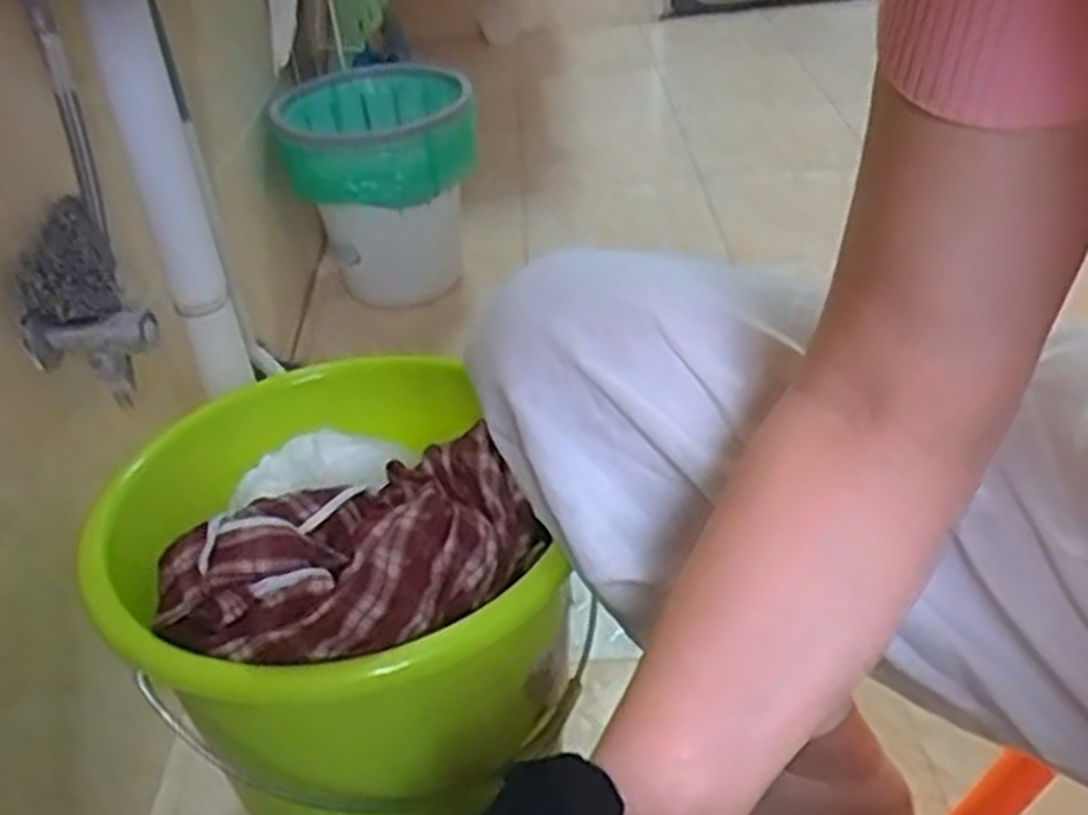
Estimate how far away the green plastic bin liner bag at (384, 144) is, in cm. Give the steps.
Edges: (270, 135), (476, 135)
Actual size ~ 27.4 cm
Size in pixels = 476 - 270 = 206 px
Focal length ~ 990 px
Distance = focal length * actual size / size in pixels = 990 * 27.4 / 206 = 131.7 cm
